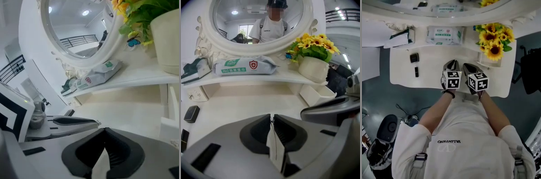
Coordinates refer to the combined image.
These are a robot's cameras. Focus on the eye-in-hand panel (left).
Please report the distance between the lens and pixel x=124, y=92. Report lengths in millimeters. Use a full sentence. Pixel x=124, y=92 has a depth from the camera of 246 mm.
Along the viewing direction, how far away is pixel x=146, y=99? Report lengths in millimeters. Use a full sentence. Along the camera's viewing axis, pixel x=146, y=99 is 148 mm out.
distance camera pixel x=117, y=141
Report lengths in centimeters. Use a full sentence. Pixel x=117, y=141 sits 5.9 cm from the camera.
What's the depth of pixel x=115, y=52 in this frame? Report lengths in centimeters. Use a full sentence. Pixel x=115, y=52 sits 20.1 cm from the camera.
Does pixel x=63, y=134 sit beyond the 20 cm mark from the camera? no
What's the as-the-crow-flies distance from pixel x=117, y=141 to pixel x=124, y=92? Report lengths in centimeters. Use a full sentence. Pixel x=117, y=141 and pixel x=124, y=92 sit about 22.0 cm from each other.
